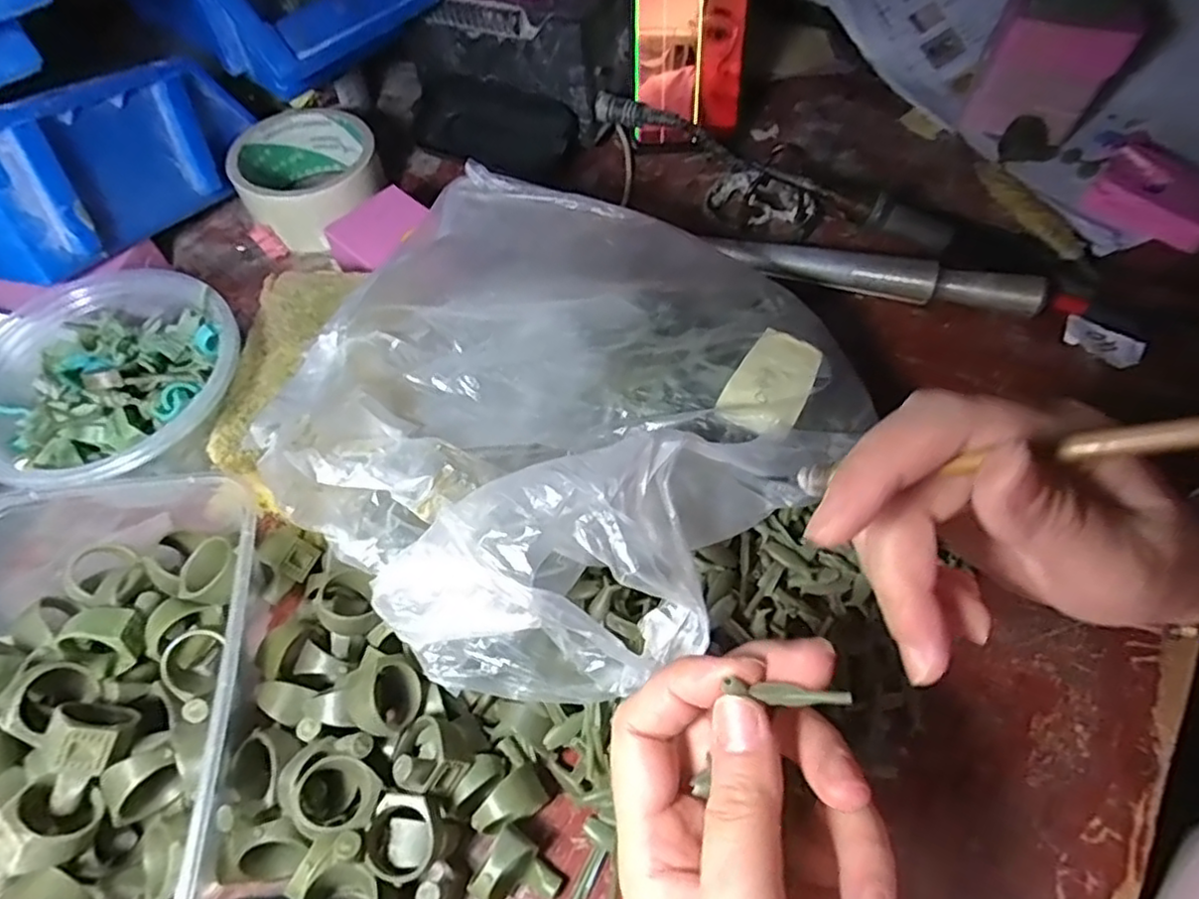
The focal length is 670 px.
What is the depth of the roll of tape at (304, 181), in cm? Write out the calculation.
Opposite edges: (228, 178), (384, 178)
True span ≈ 9.9 cm
Apparent span = 384 − 228 = 156 px
Depth = focal length × true span / apparent span = 670 × 9.9 / 156 = 42.5 cm
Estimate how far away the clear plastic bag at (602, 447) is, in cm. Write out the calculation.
Opposite edges: (747, 265), (435, 682)
True span ≈ 22.3 cm
Apparent span = √((747 − 435)² + (682 − 265)²) = 521 px
Depth = focal length × true span / apparent span = 670 × 22.3 / 521 = 28.7 cm
